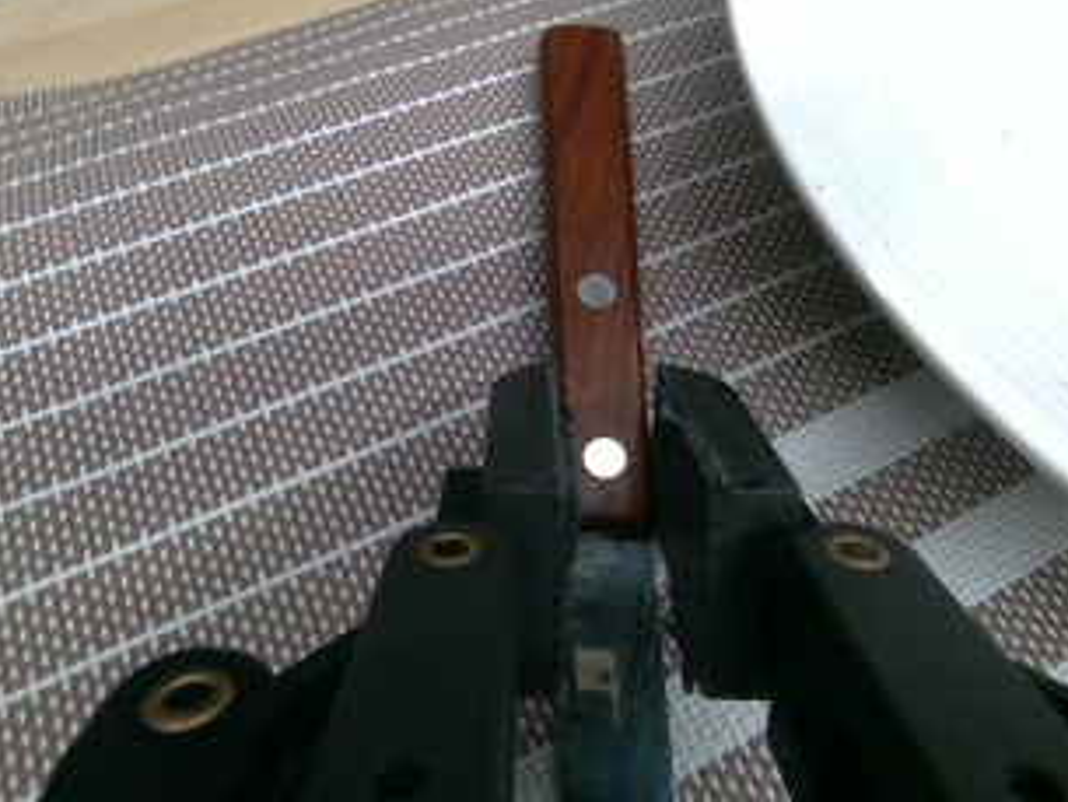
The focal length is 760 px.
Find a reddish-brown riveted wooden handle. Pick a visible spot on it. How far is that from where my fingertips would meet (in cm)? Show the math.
Where the fingertips would meet: pixel (604, 432), depth ~ 11.4 cm
Reddish-brown riveted wooden handle: pixel (586, 134), depth ~ 11.7 cm
Ahead = object depth - fingertip depth = 11.7 - 11.4 = 0.3 cm
Right of the fingertips ~ -0.2 cm
Down from the fingertips ~ -4.6 cm
Total distance = sqrt(ahead**2 + right**2 + down**2) = sqrt(0.3**2 + (-0.2)**2 + (-4.6)**2) = 4.6 cm
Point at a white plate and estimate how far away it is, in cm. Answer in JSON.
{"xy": [1020, 110], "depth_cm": 14.1}
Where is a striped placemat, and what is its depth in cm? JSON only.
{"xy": [201, 253], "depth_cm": 12.6}
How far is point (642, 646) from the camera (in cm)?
8.5
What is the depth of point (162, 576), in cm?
10.3
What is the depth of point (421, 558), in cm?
6.8
